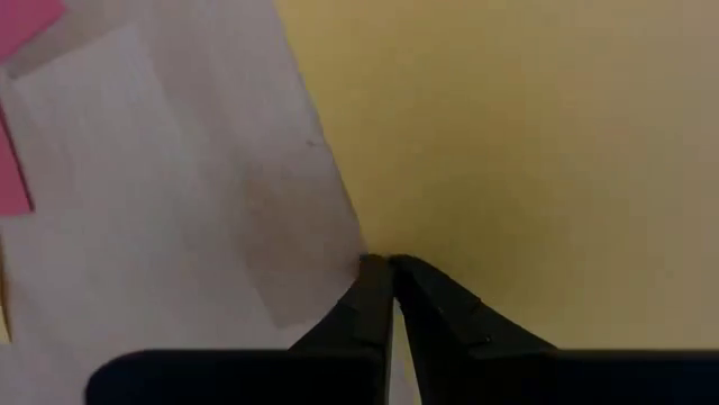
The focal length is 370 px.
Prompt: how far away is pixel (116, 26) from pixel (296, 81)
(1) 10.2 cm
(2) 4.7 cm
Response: 2

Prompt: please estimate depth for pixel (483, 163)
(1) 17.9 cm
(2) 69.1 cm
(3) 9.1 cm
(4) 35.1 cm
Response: 3

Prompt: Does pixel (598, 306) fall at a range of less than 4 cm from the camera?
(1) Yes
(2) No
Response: 2

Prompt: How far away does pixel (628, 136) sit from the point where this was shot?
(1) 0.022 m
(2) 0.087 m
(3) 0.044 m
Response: 2

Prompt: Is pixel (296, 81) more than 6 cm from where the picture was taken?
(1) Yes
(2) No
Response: 1

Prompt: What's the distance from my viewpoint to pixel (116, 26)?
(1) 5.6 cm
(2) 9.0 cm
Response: 2

